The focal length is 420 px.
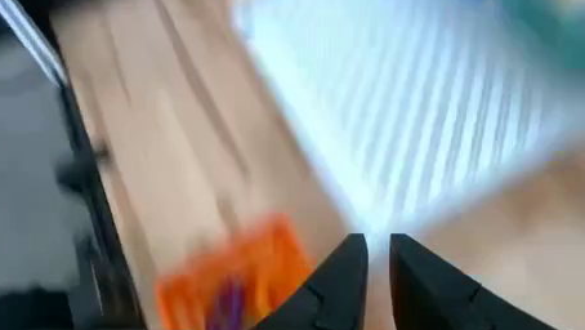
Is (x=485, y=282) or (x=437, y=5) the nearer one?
(x=437, y=5)

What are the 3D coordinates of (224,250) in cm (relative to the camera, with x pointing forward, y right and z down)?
(38.0, -5.9, 7.7)

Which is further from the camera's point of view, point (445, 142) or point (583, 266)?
point (583, 266)

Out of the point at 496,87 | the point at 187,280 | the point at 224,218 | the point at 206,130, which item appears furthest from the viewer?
the point at 206,130

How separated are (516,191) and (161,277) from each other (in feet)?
1.074

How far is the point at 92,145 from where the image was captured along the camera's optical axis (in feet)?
1.620

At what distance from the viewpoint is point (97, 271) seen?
367 mm

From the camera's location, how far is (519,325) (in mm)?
57

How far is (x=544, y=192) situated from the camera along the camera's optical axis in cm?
33.6

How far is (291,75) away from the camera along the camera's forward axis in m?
0.286

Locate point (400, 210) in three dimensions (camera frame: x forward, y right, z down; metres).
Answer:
(0.223, 0.059, 0.025)

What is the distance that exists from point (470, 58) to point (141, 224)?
0.337m

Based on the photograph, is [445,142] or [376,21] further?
[376,21]

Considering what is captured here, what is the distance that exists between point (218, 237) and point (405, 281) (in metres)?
0.332

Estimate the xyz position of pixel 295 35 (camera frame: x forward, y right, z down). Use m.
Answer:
(0.301, 0.003, -0.091)

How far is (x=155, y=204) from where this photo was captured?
0.436 meters

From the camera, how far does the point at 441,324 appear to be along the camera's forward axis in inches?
2.52

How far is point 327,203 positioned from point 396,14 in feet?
0.574

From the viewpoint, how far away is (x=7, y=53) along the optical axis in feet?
2.013

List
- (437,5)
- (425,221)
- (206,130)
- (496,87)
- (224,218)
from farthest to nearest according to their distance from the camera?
(206,130), (224,218), (437,5), (496,87), (425,221)

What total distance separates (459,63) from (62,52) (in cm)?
52.3

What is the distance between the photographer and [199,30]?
536 millimetres
